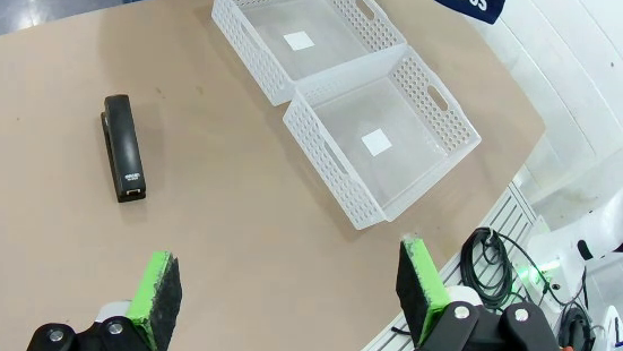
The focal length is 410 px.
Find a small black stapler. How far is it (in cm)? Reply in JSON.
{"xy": [117, 119], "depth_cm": 42.9}
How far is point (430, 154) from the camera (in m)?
0.68
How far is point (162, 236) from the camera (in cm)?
43.8
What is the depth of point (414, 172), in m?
0.64
